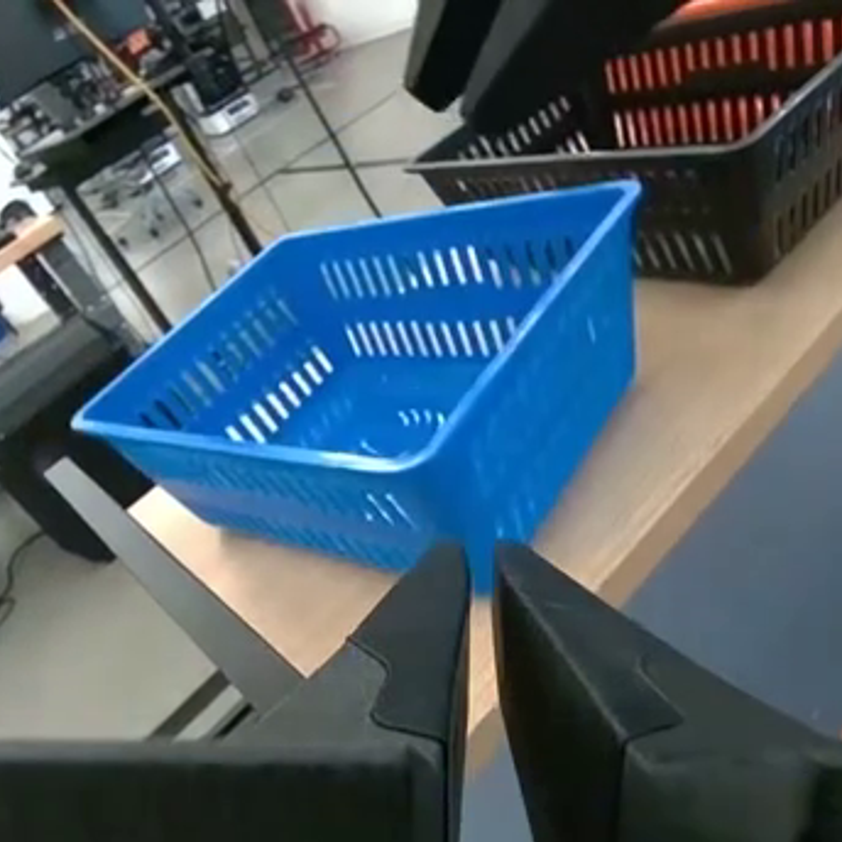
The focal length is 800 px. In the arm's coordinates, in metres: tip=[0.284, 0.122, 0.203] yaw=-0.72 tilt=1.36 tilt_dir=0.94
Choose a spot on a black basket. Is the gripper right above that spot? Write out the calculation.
Black basket: pixel (698, 101)
Spot straight below the gripper: below the image
Error right in the image ≈ 0.109 m
Error up in the image ≈ 0.267 m
Image right, in the arm's axes = (cos(yaw), sin(yaw)) = (cos(-0.72), sin(-0.72)) = (0.752, -0.659)
Image up, in the arm's axes = (-sin(yaw), cos(yaw)) = (0.659, 0.752)
Move = error right × image right + error up × image up = 0.109 × (0.752, -0.659) + 0.267 × (0.659, 0.752) = (0.258, 0.129) m
Goal = tip + move = (0.284, 0.122) + (0.258, 0.129) = (0.542, 0.251) m
Distance to move = √(0.258² + 0.129²) = 0.288 m
Lined up (within 0.02 m)? 0.288 ≥ 0.02, so no
